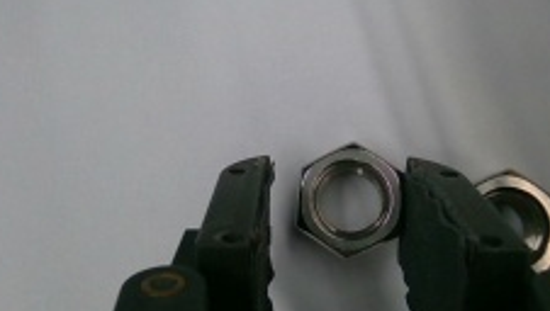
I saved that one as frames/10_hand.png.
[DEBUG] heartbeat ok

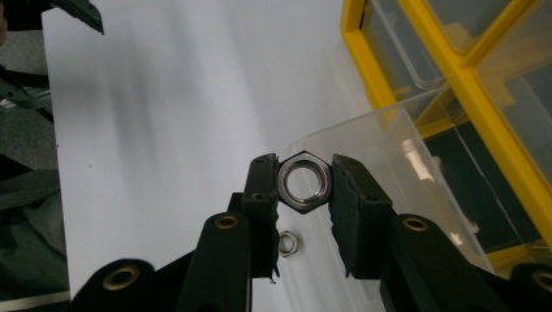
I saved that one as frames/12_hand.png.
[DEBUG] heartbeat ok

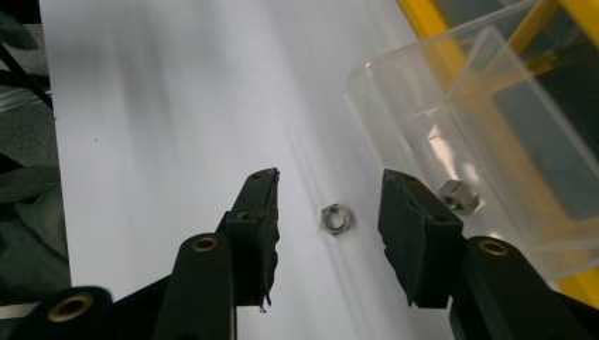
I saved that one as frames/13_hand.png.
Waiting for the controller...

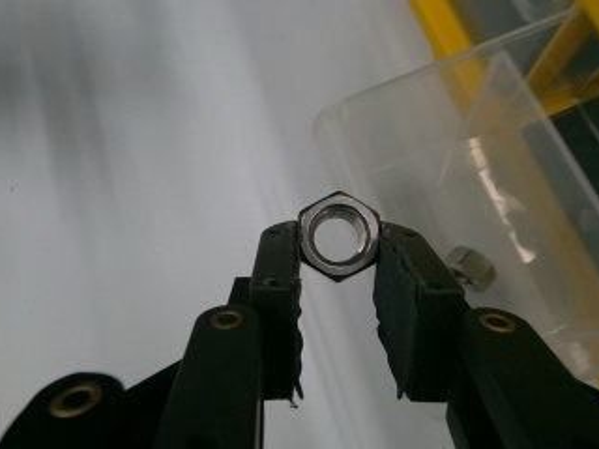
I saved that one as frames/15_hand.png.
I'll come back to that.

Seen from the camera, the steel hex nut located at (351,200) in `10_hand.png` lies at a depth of 0.117 m.
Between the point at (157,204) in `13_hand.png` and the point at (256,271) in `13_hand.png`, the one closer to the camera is the point at (256,271) in `13_hand.png`.
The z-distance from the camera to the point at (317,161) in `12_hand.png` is 0.107 m.
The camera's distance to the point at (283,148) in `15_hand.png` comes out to 0.267 m.
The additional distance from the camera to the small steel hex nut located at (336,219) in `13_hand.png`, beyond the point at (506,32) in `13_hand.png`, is 0.057 m.
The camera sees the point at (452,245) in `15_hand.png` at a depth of 0.237 m.
